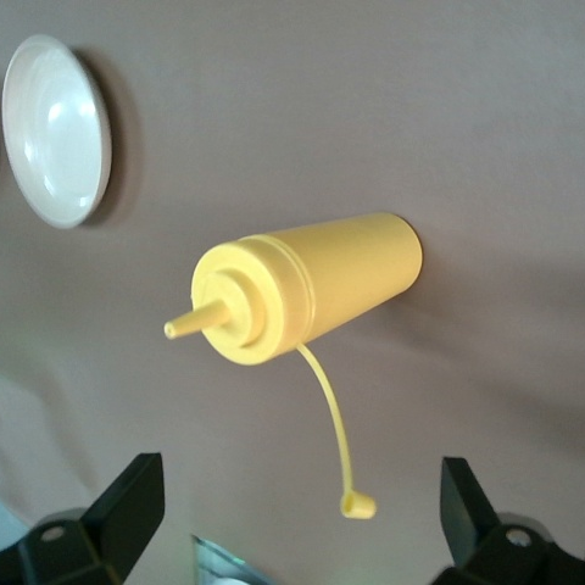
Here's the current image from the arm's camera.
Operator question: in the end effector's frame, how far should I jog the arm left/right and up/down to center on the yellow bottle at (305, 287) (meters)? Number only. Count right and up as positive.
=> (-0.004, 0.056)
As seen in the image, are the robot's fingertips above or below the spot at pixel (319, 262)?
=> below
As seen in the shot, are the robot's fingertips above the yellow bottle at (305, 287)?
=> no
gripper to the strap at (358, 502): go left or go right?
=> right
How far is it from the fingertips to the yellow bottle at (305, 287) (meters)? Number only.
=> 0.089
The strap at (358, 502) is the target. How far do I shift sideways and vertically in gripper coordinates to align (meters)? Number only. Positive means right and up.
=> (0.019, -0.028)
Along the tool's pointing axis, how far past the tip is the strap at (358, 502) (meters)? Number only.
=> 0.023
